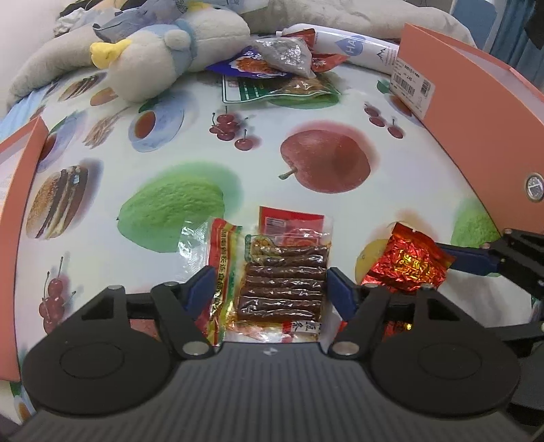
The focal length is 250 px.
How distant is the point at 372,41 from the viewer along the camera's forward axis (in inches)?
12.84

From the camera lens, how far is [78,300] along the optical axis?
0.14 meters

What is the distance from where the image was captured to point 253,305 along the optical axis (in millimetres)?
140

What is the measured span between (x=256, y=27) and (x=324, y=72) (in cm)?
23.0

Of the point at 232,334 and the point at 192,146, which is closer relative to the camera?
the point at 232,334

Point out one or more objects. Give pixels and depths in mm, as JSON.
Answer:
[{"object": "plush toy", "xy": [153, 58], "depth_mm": 230}, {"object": "white tube", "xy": [357, 48], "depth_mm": 334}, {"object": "fruit-print tablecloth", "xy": [204, 143], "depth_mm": 240}, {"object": "foil packet", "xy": [408, 262], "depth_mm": 150}]

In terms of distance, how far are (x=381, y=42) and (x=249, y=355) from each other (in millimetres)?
460

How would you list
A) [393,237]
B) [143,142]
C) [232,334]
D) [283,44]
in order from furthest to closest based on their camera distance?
[283,44], [143,142], [393,237], [232,334]

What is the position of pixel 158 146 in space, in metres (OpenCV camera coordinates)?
(-0.116, -0.068, 0.237)

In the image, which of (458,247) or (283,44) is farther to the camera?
(283,44)

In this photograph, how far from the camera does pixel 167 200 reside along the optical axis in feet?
0.65

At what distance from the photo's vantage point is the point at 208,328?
0.441 feet

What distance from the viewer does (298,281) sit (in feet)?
0.48

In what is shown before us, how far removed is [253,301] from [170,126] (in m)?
0.21

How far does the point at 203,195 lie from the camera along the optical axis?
20.2 cm

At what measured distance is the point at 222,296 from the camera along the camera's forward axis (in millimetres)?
144

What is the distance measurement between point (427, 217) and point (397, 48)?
0.31 metres

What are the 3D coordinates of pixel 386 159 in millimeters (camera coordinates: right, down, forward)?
(117, -54, 236)
